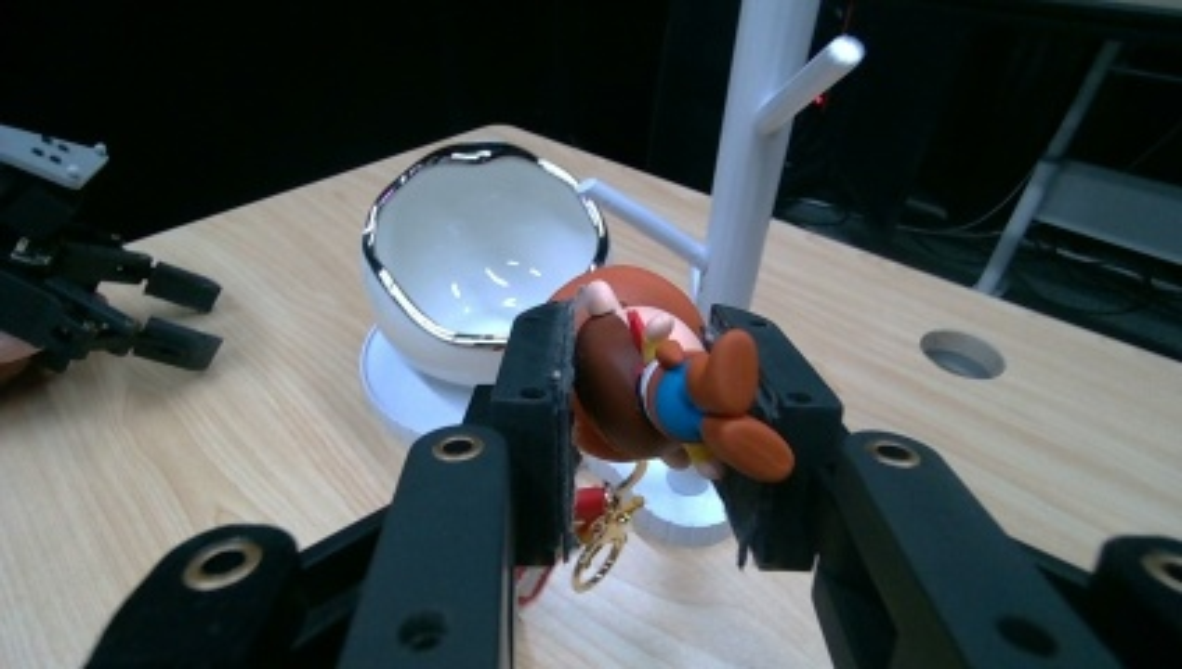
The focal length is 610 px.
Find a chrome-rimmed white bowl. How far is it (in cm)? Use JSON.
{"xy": [486, 229], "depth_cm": 36.3}
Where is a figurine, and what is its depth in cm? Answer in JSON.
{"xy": [662, 391], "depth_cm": 8.8}
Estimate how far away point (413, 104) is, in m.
1.092
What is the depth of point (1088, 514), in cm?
29.3
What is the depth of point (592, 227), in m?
0.324
